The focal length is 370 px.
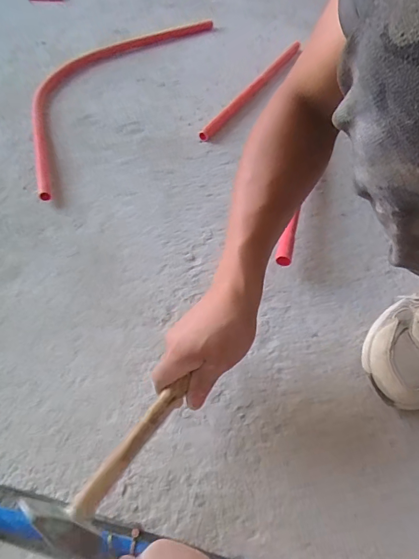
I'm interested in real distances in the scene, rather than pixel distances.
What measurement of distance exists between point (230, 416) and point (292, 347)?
0.403ft

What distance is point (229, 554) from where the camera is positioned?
36.8 centimetres

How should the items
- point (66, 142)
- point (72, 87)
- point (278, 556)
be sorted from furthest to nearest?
point (72, 87), point (66, 142), point (278, 556)

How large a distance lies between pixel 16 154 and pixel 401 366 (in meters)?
0.759

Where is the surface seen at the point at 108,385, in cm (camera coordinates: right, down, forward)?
(-12.7, 13.4, 46.8)

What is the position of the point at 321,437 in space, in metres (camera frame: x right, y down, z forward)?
(0.130, 0.182, 0.430)

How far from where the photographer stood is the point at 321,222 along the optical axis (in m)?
0.620

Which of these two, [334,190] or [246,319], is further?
[334,190]

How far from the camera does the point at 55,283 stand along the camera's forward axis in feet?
1.839

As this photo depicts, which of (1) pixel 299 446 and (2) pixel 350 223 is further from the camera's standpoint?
(2) pixel 350 223

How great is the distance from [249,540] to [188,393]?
0.158 m

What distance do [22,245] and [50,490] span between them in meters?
0.372

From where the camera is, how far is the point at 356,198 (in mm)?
643

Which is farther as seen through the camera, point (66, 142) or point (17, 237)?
point (66, 142)

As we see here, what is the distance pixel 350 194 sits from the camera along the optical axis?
0.646m

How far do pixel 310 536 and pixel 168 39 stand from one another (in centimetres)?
117.2

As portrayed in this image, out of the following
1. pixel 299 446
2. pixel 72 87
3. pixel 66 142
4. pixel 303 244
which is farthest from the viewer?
pixel 72 87

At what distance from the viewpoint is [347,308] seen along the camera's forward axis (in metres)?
0.533

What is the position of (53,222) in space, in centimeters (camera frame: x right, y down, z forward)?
(-26.6, -9.7, 63.4)

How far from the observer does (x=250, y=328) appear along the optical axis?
386 mm

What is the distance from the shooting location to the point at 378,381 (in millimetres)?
441

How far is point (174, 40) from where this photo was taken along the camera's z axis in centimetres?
103.6

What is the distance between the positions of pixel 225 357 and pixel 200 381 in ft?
0.125
